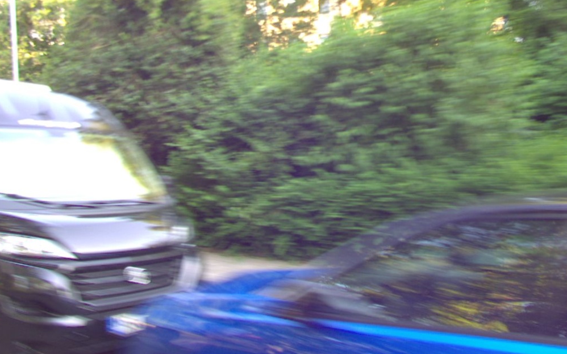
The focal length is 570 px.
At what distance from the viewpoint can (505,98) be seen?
8516 millimetres

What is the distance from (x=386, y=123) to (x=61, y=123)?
542 cm

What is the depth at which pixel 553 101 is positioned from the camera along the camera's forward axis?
1202 centimetres

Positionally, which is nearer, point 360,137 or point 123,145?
point 123,145

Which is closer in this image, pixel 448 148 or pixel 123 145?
pixel 123 145

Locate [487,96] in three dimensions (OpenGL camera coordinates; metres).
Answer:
(2.79, 1.06, -7.72)

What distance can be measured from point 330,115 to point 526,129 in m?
3.02

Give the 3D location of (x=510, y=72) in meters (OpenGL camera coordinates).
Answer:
(2.95, 1.32, -7.33)

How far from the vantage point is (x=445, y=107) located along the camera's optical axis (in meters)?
8.87

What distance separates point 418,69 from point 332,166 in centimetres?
219

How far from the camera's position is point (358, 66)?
10.1m

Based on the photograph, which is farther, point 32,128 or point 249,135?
point 249,135

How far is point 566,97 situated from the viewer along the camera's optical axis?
11941 millimetres

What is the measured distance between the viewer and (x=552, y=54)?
12565 millimetres

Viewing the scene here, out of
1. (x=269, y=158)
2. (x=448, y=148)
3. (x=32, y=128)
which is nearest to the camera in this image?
(x=32, y=128)

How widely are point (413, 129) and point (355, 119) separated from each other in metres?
0.95

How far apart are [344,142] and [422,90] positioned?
4.91ft

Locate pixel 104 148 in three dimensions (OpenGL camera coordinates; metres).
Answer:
(-1.81, 0.28, -5.80)

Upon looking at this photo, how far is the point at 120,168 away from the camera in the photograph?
228 inches

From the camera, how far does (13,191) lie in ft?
14.2

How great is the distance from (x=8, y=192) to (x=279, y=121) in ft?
20.9

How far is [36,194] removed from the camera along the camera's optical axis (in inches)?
179

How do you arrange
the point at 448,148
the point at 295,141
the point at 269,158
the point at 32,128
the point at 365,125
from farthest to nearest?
the point at 295,141 → the point at 269,158 → the point at 365,125 → the point at 448,148 → the point at 32,128
